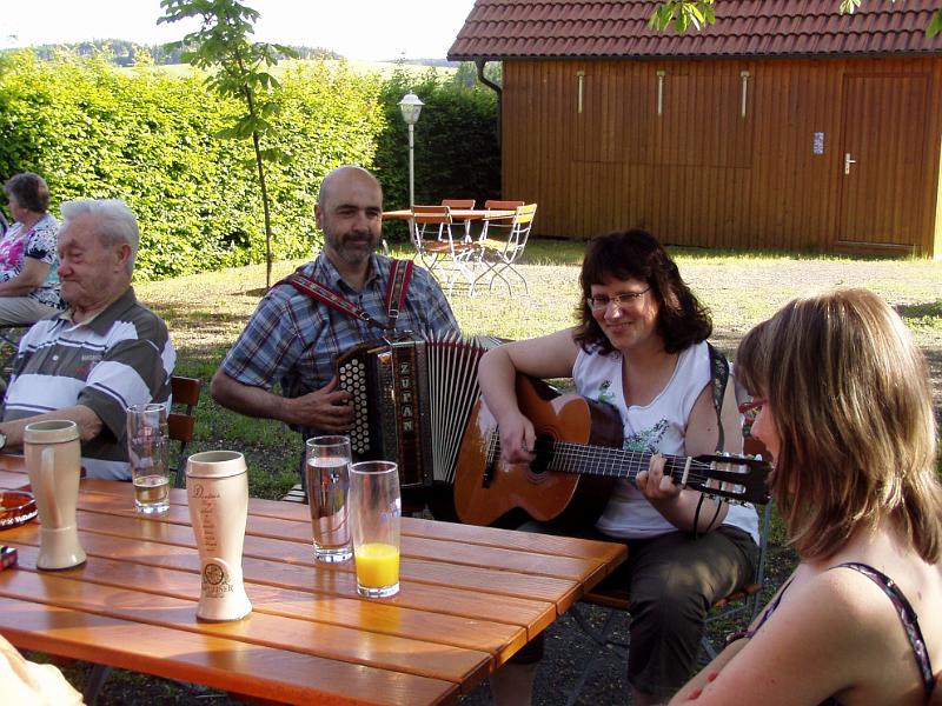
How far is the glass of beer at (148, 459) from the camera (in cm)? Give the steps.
Edges: (146, 404), (149, 515)
True size ≈ 27.9 cm
Size in the image = sqrt((149 - 146)^2 + (515 - 404)^2) = 111 px
Focal length ≈ 1080 px
Distance from the camera = focal length * true size / size in the image = 1080 * 27.9 / 111 = 271.5 cm
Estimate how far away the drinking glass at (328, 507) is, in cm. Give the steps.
Edges: (327, 435), (329, 563)
True size ≈ 27.5 cm
Size in the image = sqrt((329 - 327)^2 + (563 - 435)^2) = 128 px
Distance from the camera = focal length * true size / size in the image = 1080 * 27.5 / 128 = 232.0 cm
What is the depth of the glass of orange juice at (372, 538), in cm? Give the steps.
Edges: (375, 461), (375, 598)
True size ≈ 27.2 cm
Size in the image = 598 - 461 = 137 px
Distance from the camera = focal length * true size / size in the image = 1080 * 27.2 / 137 = 214.4 cm
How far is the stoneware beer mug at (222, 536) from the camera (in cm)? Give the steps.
Edges: (216, 450), (220, 622)
True size ≈ 32.0 cm
Size in the image = sqrt((220 - 216)^2 + (622 - 450)^2) = 172 px
Distance from the camera = focal length * true size / size in the image = 1080 * 32.0 / 172 = 200.9 cm
